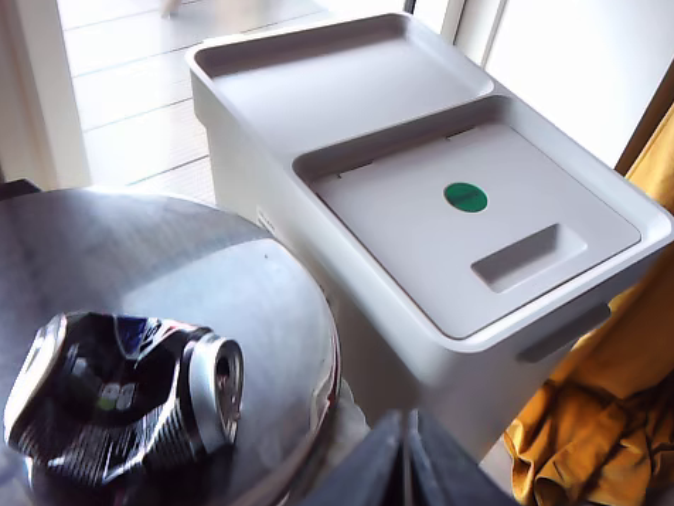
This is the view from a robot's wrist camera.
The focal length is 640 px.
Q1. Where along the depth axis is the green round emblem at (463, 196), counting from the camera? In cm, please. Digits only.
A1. 51.9

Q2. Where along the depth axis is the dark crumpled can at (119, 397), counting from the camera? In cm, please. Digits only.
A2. 33.6

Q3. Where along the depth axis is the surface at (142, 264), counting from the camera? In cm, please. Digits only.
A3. 44.6

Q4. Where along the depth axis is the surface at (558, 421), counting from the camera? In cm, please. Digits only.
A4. 106.5

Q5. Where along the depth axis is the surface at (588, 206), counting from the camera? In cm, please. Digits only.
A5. 52.2

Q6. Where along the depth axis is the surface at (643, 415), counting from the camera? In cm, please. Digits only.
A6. 106.6

